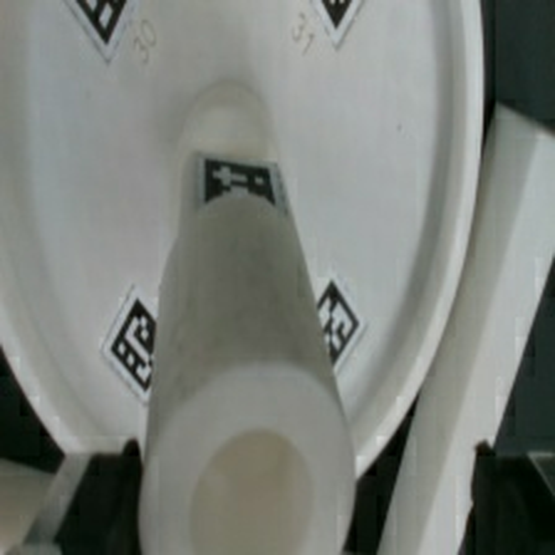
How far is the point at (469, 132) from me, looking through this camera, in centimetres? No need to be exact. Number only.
16
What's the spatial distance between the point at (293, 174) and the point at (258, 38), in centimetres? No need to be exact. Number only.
3
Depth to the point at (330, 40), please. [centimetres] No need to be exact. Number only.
15
